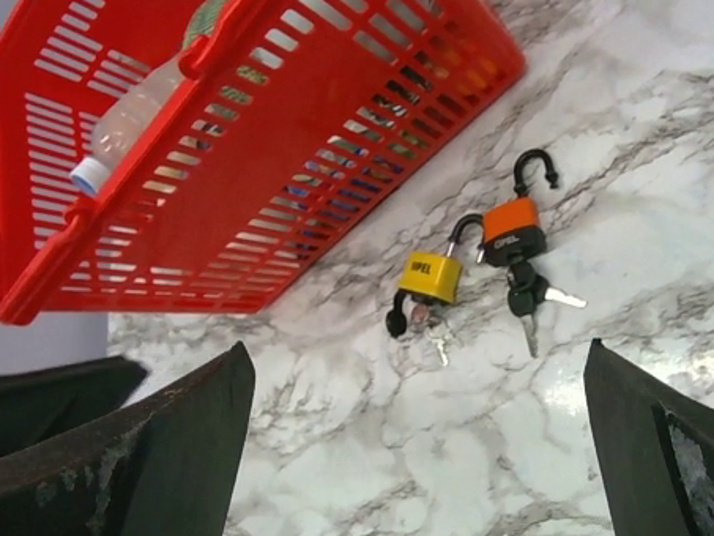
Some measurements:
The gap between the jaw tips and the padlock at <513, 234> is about 32.0 cm.
